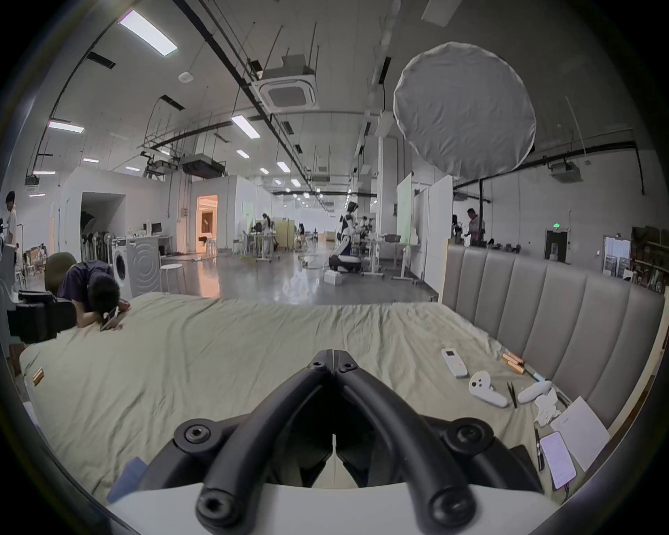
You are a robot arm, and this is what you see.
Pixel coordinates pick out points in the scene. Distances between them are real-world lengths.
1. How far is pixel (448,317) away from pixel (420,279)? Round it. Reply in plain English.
About 292 cm, straight-line.
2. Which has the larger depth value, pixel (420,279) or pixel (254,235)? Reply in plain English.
Pixel (254,235) is the farther one.
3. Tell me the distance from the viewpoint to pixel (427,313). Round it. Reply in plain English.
I'd estimate 92 cm.
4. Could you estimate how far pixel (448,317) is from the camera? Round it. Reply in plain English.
The camera is 85 cm from pixel (448,317).
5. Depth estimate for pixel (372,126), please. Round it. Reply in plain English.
542 cm.
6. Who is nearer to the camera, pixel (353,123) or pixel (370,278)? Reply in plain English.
Looks like pixel (370,278).
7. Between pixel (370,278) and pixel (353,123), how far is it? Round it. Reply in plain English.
About 525 cm.
